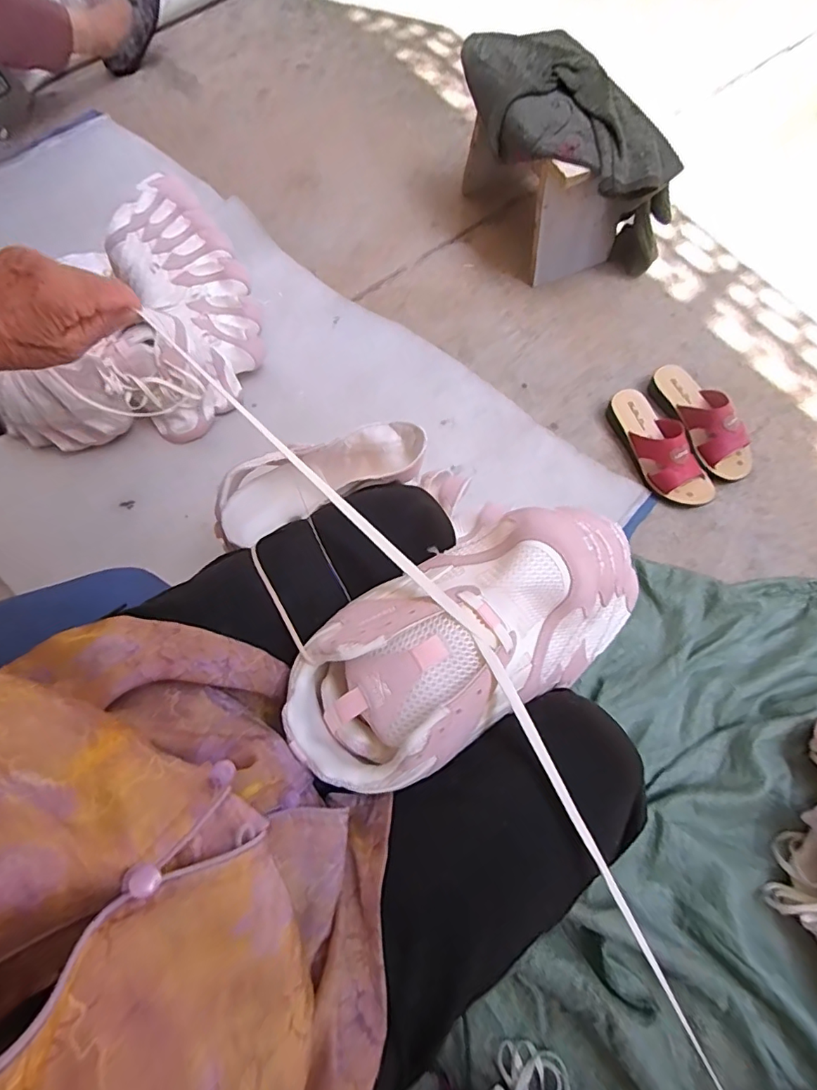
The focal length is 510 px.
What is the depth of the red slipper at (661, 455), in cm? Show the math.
Edge pixels: (625, 389), (694, 507)
True size parallel to the image plane ≈ 22.4 cm
Apparent size = √((694 − 625)² + (507 − 389)²) = 137 px
Depth = focal length × true size / apparent size = 510 × 22.4 / 137 = 83.4 cm
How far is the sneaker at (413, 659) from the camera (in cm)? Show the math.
Edge pixels: (292, 751), (625, 539)
True size parallel to the image plane ≈ 28.2 cm
Apparent size = √((625 − 292)² + (751 − 539)²) = 395 px
Depth = focal length × true size / apparent size = 510 × 28.2 / 395 = 36.4 cm
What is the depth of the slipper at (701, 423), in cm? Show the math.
Edge pixels: (671, 364), (744, 479)
True size parallel to the image plane ≈ 22.8 cm
Apparent size = √((744 − 671)² + (479 − 364)²) = 136 px
Depth = focal length × true size / apparent size = 510 × 22.8 / 136 = 85.5 cm
